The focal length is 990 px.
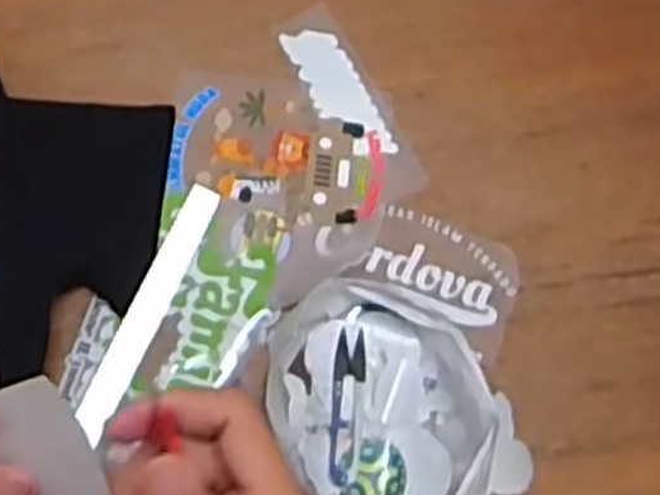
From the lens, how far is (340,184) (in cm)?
87.8

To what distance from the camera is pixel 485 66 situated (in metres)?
0.93

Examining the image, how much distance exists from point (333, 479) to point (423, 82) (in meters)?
0.36

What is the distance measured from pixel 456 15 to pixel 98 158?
370 mm

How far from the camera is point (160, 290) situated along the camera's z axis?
0.83 meters

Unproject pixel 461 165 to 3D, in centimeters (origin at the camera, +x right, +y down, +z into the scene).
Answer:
(11.4, -7.4, 89.6)

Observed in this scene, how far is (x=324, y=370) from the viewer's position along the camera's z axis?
32.47 inches

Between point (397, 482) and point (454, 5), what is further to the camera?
point (454, 5)

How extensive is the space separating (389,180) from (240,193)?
13.1 cm

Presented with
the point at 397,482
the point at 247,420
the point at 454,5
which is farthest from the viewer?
the point at 454,5

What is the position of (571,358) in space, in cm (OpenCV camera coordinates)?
(19.6, 8.9, 86.4)

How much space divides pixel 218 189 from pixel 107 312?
0.14 metres

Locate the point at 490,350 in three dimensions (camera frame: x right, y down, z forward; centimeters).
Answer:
(12.8, 8.2, 85.0)

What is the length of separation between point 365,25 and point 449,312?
0.28 meters

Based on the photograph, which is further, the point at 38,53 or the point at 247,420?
the point at 38,53

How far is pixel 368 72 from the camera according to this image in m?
0.91

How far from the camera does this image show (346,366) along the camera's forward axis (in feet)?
2.71

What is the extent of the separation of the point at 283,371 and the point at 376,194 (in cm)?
17.6

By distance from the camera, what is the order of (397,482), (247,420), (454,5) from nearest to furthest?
(247,420), (397,482), (454,5)

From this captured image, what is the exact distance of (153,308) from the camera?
32.43 inches

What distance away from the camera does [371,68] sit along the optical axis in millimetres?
921

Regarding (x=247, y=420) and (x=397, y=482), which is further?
(x=397, y=482)

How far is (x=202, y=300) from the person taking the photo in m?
0.83
